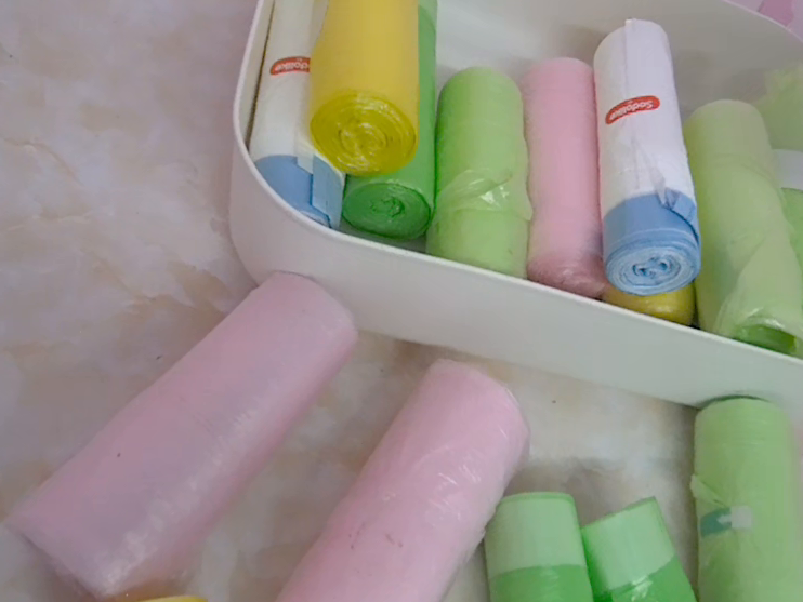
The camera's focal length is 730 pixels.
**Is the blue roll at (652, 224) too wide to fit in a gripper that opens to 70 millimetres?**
Nope

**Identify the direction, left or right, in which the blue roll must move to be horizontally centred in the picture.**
Left

